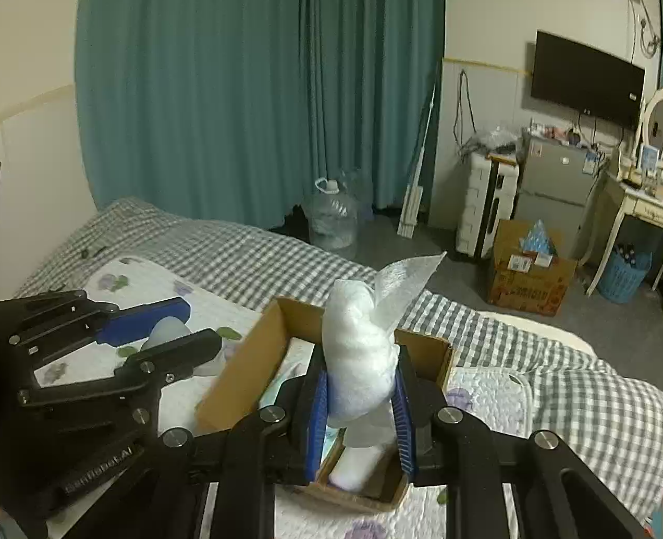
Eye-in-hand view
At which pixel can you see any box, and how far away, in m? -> (240, 383), 0.35 meters
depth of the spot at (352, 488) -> 0.29 meters.
